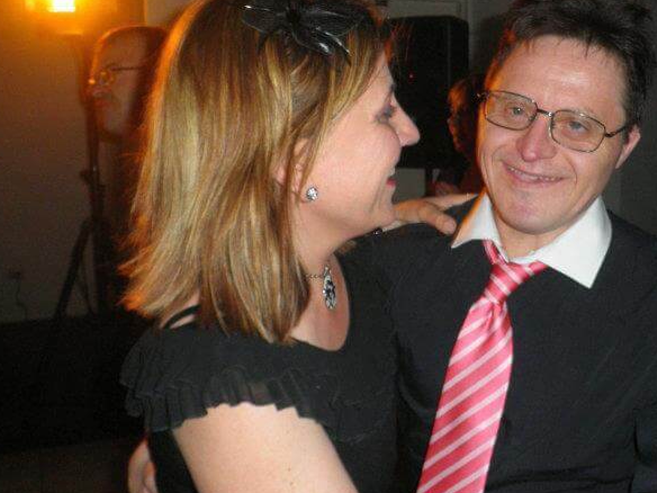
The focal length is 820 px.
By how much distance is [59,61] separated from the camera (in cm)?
774

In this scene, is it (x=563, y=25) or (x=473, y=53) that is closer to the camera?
(x=563, y=25)

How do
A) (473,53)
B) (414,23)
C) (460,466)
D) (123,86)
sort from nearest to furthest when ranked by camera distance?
1. (460,466)
2. (123,86)
3. (414,23)
4. (473,53)

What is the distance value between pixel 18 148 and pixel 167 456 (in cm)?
713

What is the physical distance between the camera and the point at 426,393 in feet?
5.04

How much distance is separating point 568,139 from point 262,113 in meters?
0.65

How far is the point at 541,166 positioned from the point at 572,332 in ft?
1.05

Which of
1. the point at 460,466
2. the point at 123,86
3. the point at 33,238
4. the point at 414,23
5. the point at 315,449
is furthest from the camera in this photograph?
the point at 33,238

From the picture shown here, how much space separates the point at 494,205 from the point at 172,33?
71 cm

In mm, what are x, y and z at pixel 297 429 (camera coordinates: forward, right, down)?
(1093, -40, 242)

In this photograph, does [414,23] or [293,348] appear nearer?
[293,348]

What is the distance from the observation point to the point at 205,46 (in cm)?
123

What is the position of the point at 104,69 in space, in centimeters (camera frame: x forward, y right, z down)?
(333, -88, -70)

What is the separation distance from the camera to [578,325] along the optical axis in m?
1.45

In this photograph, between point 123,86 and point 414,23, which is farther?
point 414,23

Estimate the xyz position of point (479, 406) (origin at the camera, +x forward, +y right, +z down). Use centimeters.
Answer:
(141, 26, 28)

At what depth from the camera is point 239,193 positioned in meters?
1.22

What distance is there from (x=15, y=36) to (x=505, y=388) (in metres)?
7.29

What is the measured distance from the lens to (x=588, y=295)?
1.47 m

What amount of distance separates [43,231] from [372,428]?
7.15m

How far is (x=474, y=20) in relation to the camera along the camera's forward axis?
5.59 metres

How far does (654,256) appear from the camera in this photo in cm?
147

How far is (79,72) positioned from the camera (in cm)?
781
